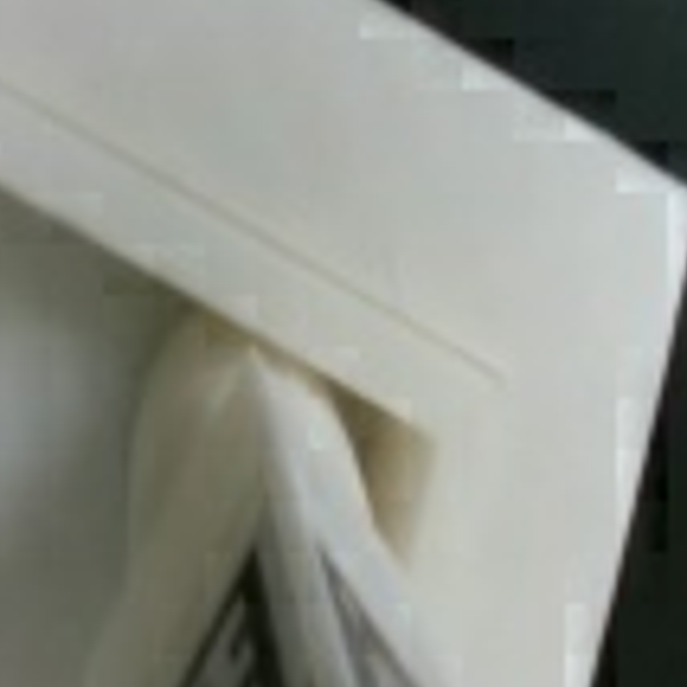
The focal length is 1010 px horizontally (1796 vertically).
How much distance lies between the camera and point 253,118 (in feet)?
0.402

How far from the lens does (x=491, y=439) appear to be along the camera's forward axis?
135 millimetres

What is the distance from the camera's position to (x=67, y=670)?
0.158 meters

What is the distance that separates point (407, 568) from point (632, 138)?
57 mm

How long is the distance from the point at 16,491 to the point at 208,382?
0.120 ft

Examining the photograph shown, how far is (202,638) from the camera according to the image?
0.338 ft

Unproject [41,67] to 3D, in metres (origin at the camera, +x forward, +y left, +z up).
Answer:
(0.116, 0.036, 0.018)

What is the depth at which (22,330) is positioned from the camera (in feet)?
0.487

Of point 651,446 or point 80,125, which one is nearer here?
point 80,125

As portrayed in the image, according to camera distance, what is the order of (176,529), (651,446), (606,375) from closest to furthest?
(176,529)
(606,375)
(651,446)

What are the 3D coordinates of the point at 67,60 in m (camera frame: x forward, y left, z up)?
(0.117, 0.033, 0.019)

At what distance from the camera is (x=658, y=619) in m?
0.178

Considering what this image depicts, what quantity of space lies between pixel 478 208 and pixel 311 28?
0.082 feet

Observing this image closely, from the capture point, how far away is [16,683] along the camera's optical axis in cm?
15.7

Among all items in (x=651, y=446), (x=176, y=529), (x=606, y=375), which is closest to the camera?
(x=176, y=529)

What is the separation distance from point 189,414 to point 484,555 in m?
0.040

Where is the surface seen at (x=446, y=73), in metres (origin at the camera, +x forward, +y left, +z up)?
(0.127, -0.013, 0.019)

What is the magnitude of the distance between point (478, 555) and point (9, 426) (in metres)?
0.069

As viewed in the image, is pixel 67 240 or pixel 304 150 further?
pixel 67 240

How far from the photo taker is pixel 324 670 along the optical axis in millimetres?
85

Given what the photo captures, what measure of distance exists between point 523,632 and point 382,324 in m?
0.031

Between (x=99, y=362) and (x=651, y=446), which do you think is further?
(x=651, y=446)

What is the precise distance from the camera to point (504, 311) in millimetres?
133
